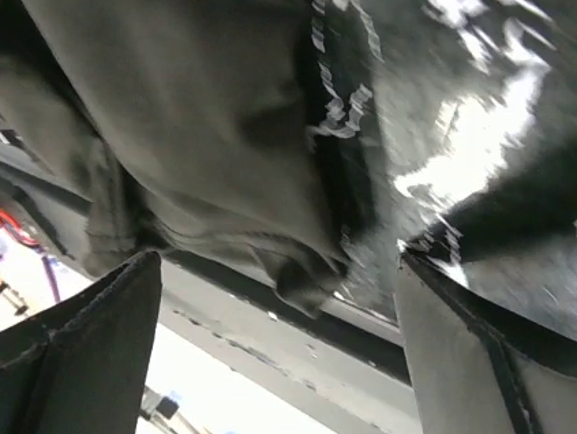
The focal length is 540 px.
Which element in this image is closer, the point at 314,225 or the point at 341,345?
the point at 314,225

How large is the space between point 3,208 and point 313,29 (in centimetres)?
38.3

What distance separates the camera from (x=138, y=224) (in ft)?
0.580

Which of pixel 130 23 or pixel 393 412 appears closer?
pixel 130 23

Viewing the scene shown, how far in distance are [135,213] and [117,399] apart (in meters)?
0.074

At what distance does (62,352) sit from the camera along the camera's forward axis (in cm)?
8.3

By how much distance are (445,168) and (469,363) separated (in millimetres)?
42

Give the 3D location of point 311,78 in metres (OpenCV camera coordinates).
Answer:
(0.005, -0.031, 0.118)

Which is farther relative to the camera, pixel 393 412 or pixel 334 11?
pixel 393 412

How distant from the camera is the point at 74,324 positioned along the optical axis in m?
0.094

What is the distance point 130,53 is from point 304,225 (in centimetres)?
5.8

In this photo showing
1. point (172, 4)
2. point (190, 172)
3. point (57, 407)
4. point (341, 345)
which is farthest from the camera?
point (341, 345)

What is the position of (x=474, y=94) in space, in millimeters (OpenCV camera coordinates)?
(34, -22, 96)

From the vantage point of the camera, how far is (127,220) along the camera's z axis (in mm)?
170

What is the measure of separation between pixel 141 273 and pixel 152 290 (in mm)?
13

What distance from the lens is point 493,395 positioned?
3.24 inches

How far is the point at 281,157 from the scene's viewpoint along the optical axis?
121 mm

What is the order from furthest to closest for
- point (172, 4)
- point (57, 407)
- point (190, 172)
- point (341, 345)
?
point (341, 345) → point (190, 172) → point (172, 4) → point (57, 407)

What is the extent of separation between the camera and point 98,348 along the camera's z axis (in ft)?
0.326

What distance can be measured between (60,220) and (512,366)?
0.340 meters

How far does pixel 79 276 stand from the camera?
0.469 metres

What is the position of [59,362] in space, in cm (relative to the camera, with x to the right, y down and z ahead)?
(-3.5, 2.2, 8.2)

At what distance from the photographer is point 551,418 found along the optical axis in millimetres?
65
